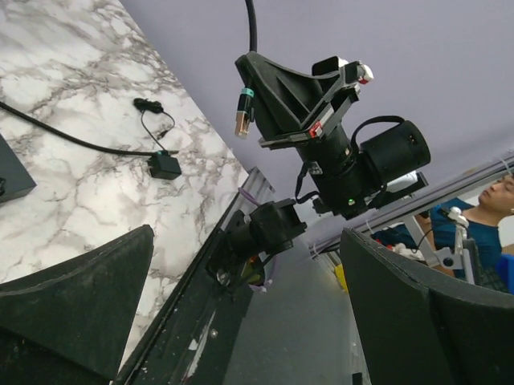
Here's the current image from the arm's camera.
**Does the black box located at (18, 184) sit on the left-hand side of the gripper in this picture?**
Yes.

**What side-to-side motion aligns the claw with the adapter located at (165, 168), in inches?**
5.9 inches to the left.

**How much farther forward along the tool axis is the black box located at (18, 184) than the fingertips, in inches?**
5.4 inches.

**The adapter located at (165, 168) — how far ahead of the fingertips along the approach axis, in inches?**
11.5 inches.

